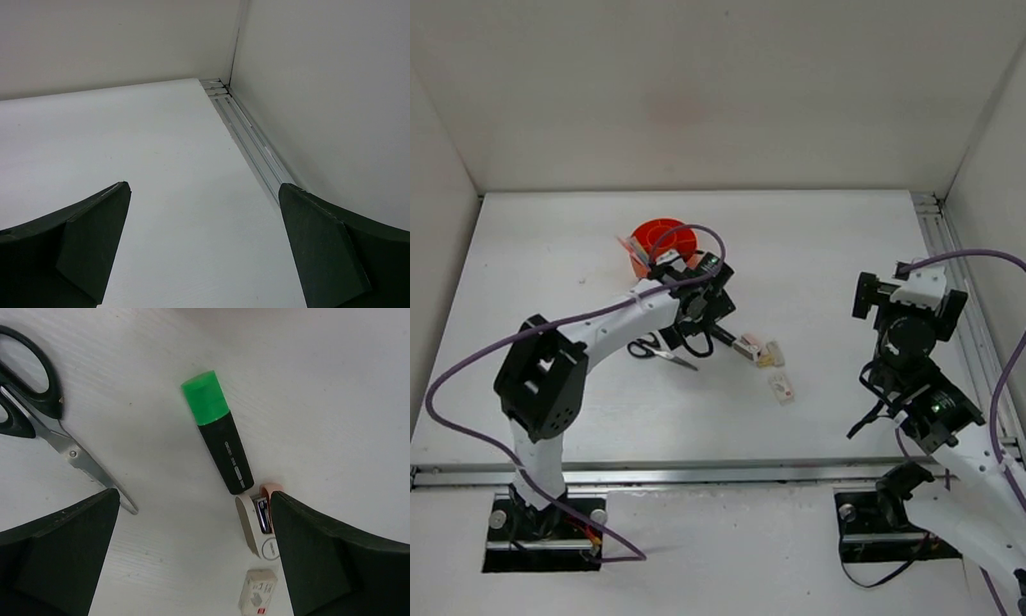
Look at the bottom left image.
I'm curious how wide the green highlighter at (218, 433) is. Measure in mm. Leave out the unit.
Answer: 27
what length is the green highlighter at (218, 433)
Measure in mm. Leave out the unit.
Answer: 103
Estimate how far from the lens the green highlighter at (218, 433) is. Measure in mm. Leave out the unit.
Answer: 189
Work out how far the beige eraser at (257, 590) is from the camera's viewpoint. Measure in mm. Leave out the unit.
Answer: 272
